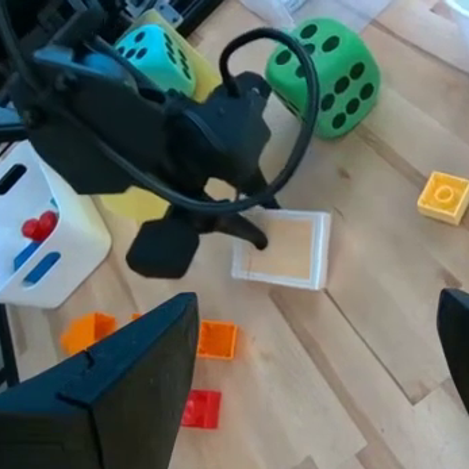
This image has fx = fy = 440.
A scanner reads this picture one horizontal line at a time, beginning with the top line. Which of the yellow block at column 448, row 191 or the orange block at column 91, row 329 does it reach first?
the yellow block
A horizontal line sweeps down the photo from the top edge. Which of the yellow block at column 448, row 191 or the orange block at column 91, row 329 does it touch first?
the yellow block
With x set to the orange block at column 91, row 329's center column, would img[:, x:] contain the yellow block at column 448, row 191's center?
yes
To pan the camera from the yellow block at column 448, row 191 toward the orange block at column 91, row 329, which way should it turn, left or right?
left
